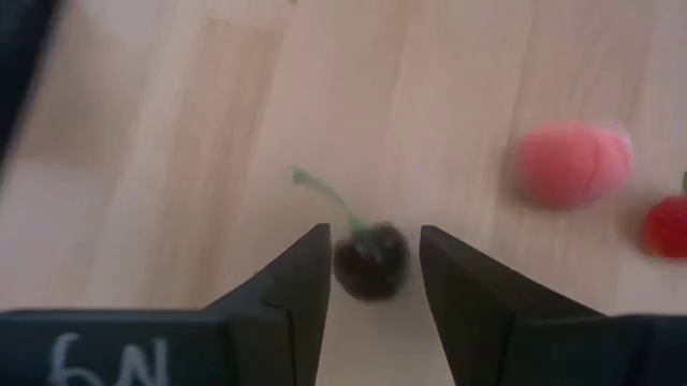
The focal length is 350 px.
Prompt: To reach the red strawberry near [663, 232] starting at the dark cherry near [370, 255], which would be the wrong way to move in the image, right or left?
Response: Left

Prompt: Cropping steadily from the right border, which object starts losing pixels first: the red strawberry near [663, 232] or the dark cherry near [370, 255]?
Response: The red strawberry

